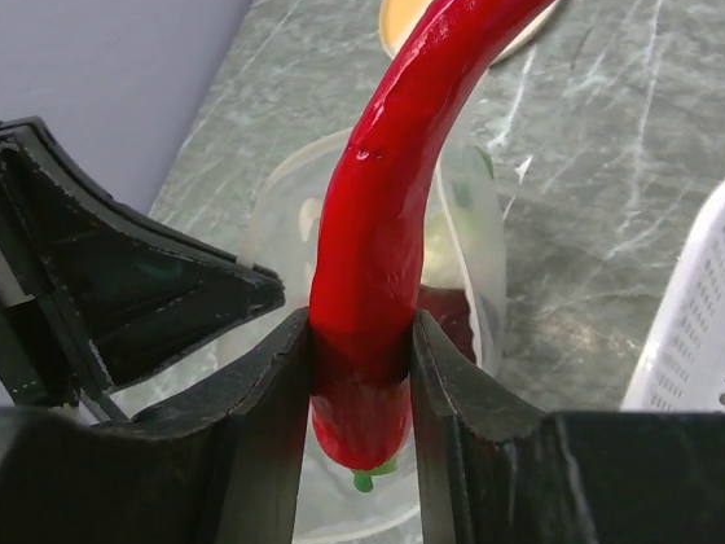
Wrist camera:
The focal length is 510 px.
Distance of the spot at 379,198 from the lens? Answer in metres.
About 0.11 metres.

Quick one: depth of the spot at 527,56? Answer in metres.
The camera is 0.46 metres from the spot at 527,56.

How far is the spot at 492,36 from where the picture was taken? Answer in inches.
Approximately 4 inches.

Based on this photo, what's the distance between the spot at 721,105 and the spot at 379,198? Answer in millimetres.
I get 372 millimetres.

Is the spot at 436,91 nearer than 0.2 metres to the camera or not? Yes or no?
yes

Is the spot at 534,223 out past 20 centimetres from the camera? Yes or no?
yes

